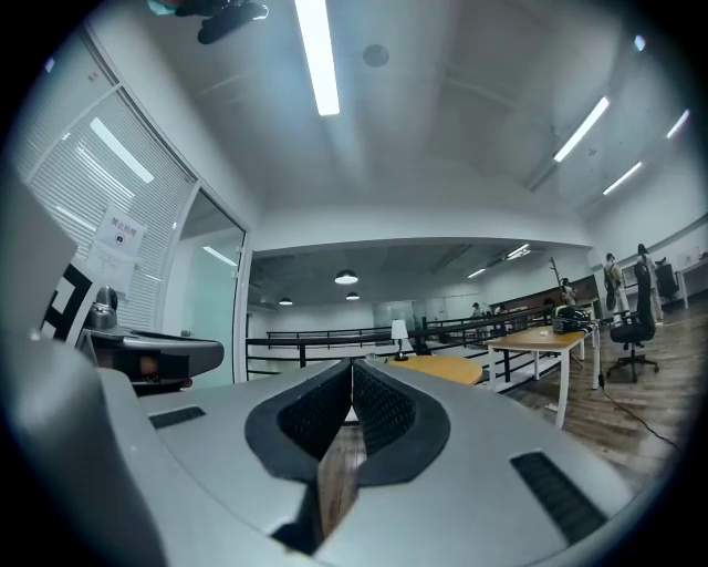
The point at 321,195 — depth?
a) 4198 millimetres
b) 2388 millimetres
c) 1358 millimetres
b) 2388 millimetres
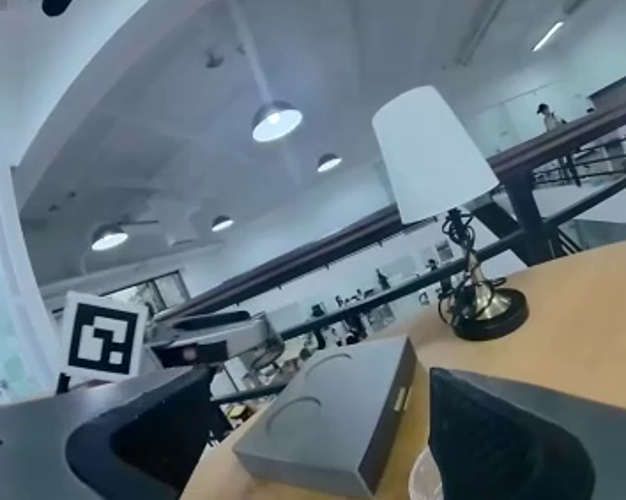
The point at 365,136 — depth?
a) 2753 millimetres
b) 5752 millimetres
b) 5752 millimetres
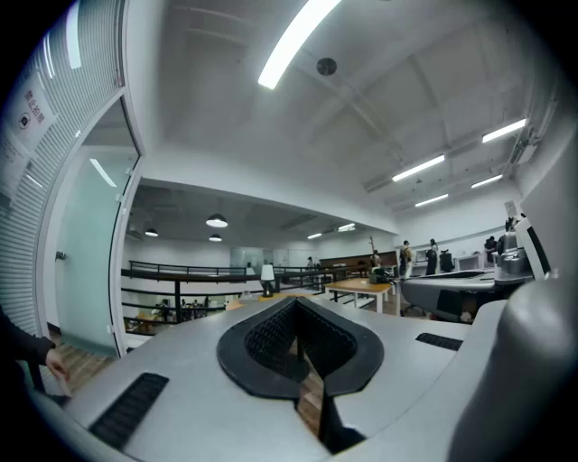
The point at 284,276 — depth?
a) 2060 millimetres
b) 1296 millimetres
a) 2060 millimetres
